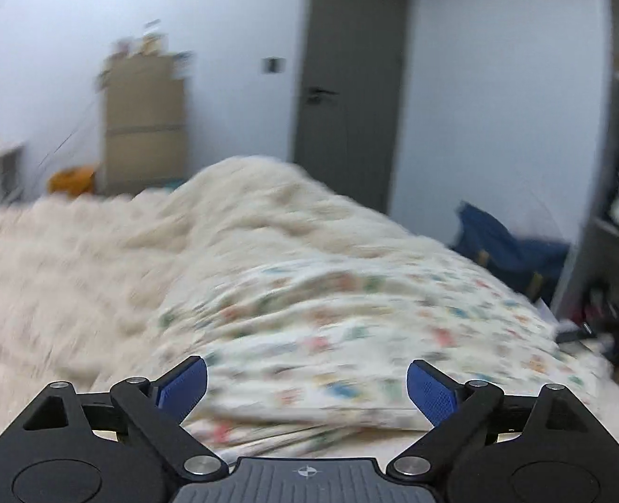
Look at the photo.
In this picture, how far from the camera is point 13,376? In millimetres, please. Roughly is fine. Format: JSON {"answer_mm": 304}
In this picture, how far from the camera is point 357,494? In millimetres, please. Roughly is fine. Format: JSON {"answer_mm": 50}
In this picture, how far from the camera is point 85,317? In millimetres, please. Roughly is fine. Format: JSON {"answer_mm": 428}
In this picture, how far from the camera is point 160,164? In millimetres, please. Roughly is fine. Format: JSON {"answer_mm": 1483}
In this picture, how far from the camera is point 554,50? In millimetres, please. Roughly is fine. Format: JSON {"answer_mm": 1292}
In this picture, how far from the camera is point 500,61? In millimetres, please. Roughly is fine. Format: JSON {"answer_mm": 1620}
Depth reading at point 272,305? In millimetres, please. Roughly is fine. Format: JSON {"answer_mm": 319}
